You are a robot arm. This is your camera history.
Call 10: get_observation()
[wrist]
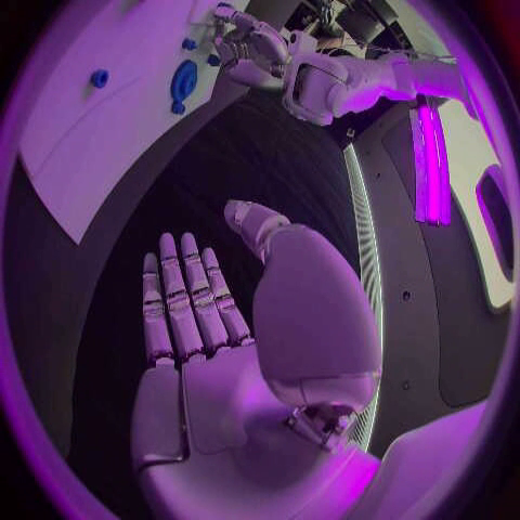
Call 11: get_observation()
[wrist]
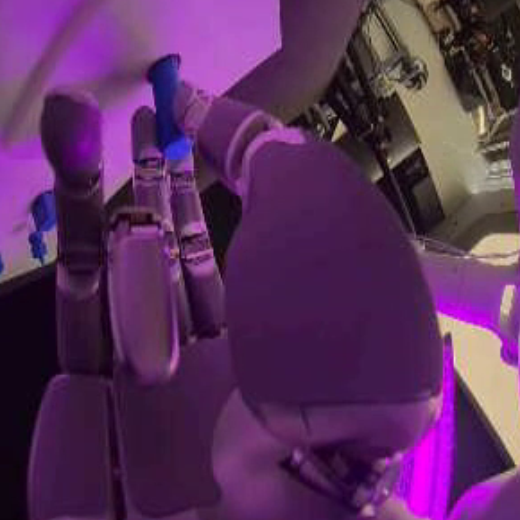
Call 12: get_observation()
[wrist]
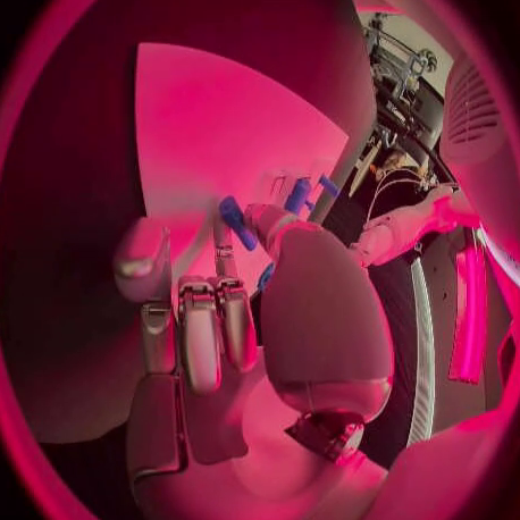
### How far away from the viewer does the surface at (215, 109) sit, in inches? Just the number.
2.9

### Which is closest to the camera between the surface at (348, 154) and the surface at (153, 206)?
surface at (153, 206)

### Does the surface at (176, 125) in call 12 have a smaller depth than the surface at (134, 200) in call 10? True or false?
True

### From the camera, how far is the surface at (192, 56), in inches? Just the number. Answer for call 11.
5.1

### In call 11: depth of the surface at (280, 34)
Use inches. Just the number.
6.9

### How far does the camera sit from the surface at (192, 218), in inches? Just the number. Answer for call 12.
4.5

